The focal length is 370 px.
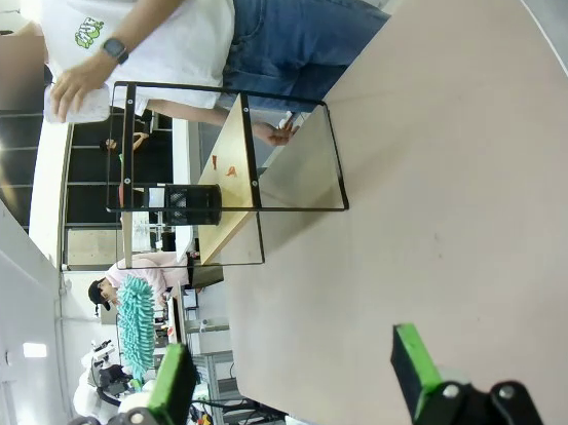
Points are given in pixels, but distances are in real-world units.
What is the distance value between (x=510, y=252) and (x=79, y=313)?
615.3 centimetres

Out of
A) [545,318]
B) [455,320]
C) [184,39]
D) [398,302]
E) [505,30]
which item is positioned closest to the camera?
[545,318]

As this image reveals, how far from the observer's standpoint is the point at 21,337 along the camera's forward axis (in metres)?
3.20

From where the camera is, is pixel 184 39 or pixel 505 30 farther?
pixel 184 39

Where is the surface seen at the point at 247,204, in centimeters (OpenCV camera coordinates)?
(-5.4, -1.1, 53.2)

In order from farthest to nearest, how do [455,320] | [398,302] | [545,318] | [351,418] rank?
1. [351,418]
2. [398,302]
3. [455,320]
4. [545,318]

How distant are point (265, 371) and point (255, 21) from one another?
869mm

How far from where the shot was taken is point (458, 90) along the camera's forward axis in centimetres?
37.2

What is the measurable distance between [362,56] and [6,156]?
255.90 inches

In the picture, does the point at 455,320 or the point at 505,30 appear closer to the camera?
the point at 505,30

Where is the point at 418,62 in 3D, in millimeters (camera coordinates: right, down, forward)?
(173, -195, 428)

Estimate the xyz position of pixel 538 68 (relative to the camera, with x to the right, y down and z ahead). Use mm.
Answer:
(242, -140, 273)

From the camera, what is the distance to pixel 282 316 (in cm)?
81.7

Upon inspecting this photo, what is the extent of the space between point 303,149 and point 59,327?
5730 millimetres

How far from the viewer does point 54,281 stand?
4984 millimetres

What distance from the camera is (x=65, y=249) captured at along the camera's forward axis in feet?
17.90

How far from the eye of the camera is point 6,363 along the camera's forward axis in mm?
2641

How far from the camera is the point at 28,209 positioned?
16.212 feet

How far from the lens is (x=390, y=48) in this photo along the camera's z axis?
477 millimetres

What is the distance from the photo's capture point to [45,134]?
541.9 cm

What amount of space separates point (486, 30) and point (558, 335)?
0.32 m

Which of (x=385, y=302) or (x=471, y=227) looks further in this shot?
(x=385, y=302)

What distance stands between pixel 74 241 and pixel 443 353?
21.086ft
